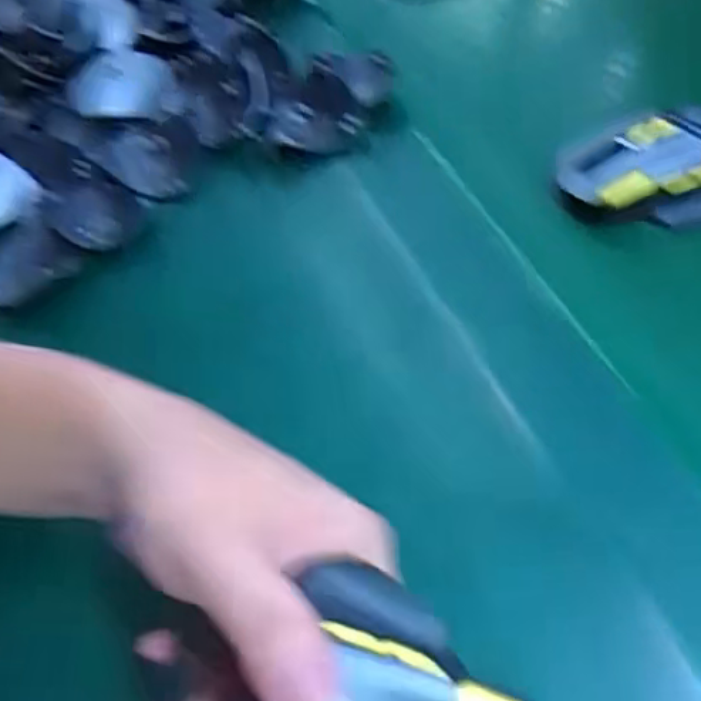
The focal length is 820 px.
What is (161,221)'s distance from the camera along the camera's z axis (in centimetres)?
50.3

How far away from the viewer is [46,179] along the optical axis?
0.517m

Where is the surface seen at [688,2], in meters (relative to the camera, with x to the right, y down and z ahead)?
(0.280, -0.288, 0.650)

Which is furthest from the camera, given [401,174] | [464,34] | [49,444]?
[464,34]

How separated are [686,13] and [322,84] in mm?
339

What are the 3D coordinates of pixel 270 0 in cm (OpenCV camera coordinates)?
(-6.0, -27.2, 64.7)

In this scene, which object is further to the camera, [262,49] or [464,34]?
[464,34]

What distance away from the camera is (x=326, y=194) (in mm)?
508

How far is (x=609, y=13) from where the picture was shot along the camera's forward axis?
0.662 metres

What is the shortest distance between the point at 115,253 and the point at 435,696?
33.6cm

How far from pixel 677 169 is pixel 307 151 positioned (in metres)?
0.217

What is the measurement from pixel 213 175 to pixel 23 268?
12.0cm

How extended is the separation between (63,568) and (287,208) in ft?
0.824

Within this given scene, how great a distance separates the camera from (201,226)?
1.659 feet

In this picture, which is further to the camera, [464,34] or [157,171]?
[464,34]

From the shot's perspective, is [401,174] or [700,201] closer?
[700,201]

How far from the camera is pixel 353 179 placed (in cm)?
50.9

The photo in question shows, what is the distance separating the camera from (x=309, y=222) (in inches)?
20.07

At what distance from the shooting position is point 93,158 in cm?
52.5

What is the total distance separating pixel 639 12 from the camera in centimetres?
66.3

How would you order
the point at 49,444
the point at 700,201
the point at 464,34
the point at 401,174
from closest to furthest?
the point at 49,444 → the point at 700,201 → the point at 401,174 → the point at 464,34

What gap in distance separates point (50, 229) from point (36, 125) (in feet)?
0.288

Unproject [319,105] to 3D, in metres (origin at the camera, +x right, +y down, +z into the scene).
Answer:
(-0.018, -0.155, 0.524)
